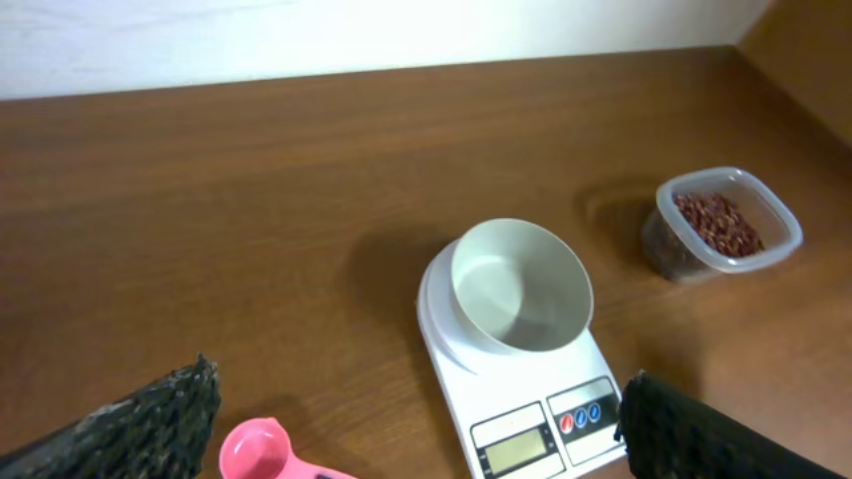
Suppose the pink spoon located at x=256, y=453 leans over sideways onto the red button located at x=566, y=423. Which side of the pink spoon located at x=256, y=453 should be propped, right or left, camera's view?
right
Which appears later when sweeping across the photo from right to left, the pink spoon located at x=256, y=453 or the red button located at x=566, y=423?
the pink spoon
